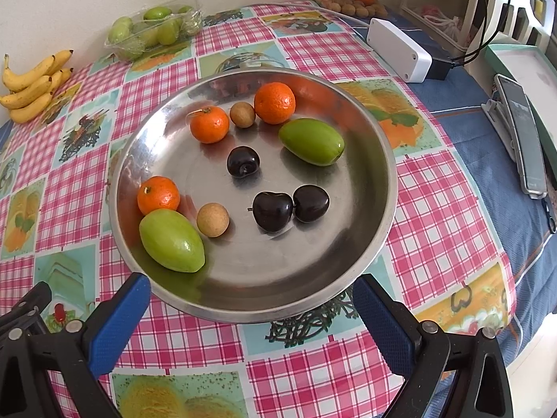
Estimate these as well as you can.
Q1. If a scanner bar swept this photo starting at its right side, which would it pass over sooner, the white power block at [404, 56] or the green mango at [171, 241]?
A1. The white power block

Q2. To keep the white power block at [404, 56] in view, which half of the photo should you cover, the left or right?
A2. Left

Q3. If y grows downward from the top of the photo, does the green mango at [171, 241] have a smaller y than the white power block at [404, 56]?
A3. No

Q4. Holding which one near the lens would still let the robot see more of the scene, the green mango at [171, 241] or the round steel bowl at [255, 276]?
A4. The green mango

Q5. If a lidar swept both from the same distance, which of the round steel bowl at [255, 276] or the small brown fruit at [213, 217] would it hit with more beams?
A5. The round steel bowl

